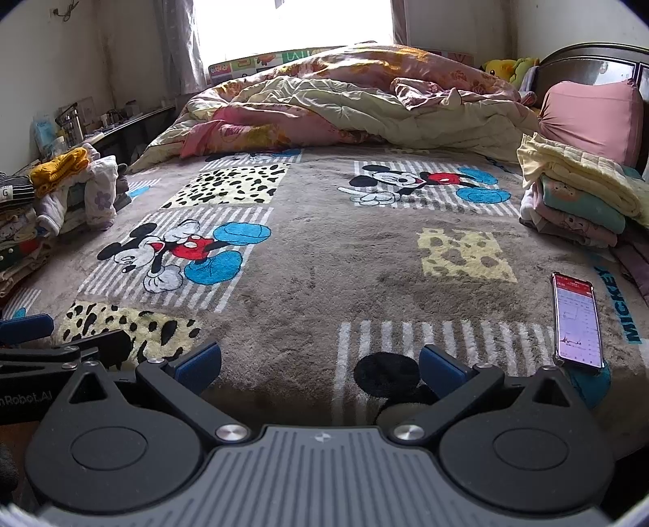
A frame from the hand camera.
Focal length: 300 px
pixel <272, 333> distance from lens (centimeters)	34.7
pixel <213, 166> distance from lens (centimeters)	89.5
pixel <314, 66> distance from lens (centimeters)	104.1
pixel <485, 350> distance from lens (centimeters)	28.8
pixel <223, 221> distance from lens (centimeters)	56.7
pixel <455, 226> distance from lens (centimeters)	48.5
